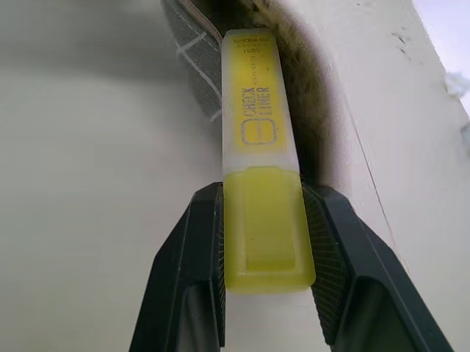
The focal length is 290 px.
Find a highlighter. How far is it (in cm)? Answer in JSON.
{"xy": [261, 184], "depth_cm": 8.8}
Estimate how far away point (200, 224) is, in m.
0.07
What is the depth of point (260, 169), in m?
0.09
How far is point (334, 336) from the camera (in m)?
0.07
